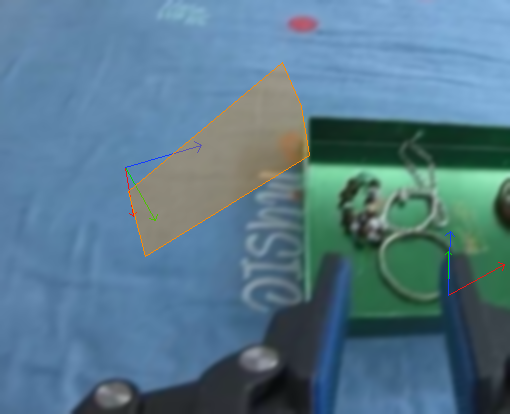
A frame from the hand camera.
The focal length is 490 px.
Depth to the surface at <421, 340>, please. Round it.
0.35 meters
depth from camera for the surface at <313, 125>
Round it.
0.48 meters
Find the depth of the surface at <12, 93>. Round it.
0.57 meters
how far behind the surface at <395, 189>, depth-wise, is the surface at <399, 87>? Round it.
0.11 meters
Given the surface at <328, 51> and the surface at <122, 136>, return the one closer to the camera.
the surface at <122, 136>
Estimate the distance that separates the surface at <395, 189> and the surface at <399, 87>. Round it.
0.17 meters
